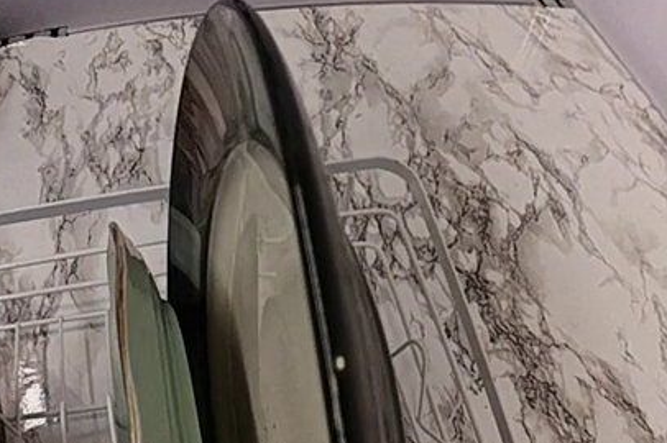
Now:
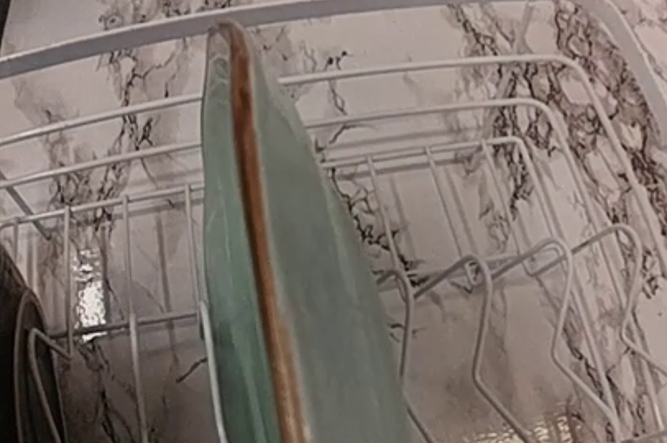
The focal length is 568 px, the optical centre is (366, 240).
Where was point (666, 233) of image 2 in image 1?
[494, 340]
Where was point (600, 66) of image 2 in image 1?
[444, 202]
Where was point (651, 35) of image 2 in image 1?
[496, 169]
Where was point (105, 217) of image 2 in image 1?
[42, 334]
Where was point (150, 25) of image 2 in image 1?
[69, 204]
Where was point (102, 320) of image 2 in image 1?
[39, 413]
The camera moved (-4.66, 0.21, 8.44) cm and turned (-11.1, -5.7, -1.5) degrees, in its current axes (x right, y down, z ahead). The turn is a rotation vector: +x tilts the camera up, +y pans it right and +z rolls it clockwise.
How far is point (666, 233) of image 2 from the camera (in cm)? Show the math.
In image 1: (494, 340)
Lens distortion: too large to triangulate
Depth ≈ 29.8 cm
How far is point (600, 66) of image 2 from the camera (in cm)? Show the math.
In image 1: (444, 202)
Lens distortion: too large to triangulate
Depth ≈ 34.1 cm
